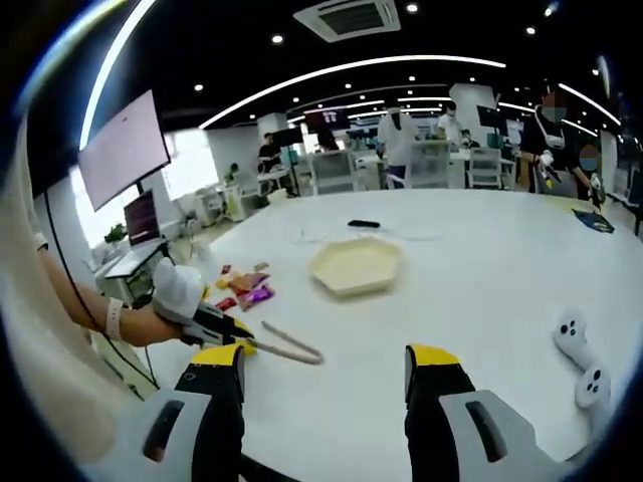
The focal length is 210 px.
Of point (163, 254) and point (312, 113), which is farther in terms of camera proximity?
point (312, 113)

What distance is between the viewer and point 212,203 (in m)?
4.271

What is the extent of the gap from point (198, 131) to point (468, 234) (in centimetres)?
621.2

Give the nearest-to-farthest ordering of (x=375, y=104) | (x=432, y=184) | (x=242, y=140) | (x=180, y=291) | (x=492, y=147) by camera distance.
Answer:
(x=180, y=291)
(x=432, y=184)
(x=492, y=147)
(x=375, y=104)
(x=242, y=140)

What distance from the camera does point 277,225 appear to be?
2.967 ft

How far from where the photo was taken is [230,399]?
6.1 centimetres

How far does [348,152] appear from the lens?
192.4 centimetres

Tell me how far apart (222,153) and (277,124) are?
181.5 centimetres

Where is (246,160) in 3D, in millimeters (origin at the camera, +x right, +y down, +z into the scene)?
(-2384, -2705, 5781)

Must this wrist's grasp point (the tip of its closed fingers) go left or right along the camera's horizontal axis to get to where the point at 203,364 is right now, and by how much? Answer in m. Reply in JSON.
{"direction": "left", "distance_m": 0.067}

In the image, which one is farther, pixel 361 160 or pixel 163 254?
pixel 361 160

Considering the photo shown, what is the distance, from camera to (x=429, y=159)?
152.6cm

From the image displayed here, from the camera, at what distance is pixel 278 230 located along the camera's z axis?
0.839m

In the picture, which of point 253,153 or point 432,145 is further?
point 253,153

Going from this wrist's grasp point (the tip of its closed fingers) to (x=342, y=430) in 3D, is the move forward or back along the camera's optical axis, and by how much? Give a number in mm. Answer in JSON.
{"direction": "forward", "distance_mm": 58}

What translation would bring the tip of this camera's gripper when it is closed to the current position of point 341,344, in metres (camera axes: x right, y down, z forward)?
(0.014, 0.096, 0.184)

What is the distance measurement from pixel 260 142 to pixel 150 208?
6468 millimetres

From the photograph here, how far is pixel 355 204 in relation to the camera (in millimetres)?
964

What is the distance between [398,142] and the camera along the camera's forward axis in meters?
2.072

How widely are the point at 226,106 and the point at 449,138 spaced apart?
16.067 feet

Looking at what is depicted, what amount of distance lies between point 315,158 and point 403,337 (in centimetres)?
208.4

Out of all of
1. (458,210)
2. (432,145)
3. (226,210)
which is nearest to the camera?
(458,210)

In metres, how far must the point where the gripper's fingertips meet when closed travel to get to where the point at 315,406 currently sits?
0.179

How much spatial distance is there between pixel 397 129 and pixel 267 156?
342.4 centimetres

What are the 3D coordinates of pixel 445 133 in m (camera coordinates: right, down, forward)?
(2.253, -2.169, 3.086)

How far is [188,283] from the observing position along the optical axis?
228 mm

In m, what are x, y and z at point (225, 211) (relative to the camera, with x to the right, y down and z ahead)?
(-2.194, -0.829, 4.294)
